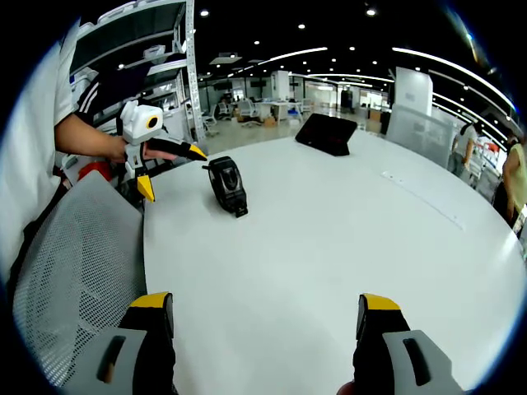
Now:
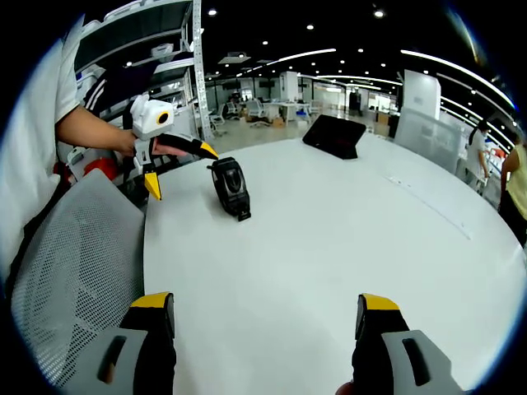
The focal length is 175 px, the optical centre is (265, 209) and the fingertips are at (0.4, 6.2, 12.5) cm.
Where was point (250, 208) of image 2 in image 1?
[246, 205]
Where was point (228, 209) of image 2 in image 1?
[225, 206]
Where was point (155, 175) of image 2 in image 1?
[147, 178]
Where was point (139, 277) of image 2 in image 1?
[141, 277]
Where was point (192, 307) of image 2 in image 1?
[190, 306]
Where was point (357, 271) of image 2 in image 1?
[355, 270]
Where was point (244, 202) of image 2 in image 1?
[241, 199]
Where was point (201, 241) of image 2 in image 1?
[200, 238]
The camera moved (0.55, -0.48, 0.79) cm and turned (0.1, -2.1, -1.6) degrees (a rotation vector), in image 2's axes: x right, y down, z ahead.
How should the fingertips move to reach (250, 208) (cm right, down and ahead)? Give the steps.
Same point in image 1: (246, 205)
Lens distortion: small
With the camera's turn undone = (246, 205) rotated by (-0.1, 2.1, 1.6) degrees = (253, 205)
Disparity in x = 253 − 250 = 3 px, too small to triangulate
Estimated depth ≈ 29.2 cm
Right of the camera ≈ -2.7 cm
Down from the camera ≈ -0.2 cm
From the fingertips = (right, down, depth) − fingertips = (-2.7, -0.2, 29.2) − (0.4, 6.2, 12.5) = (-3.1, -6.4, 16.7) cm
If I closed now, would that point be between the fingertips? no
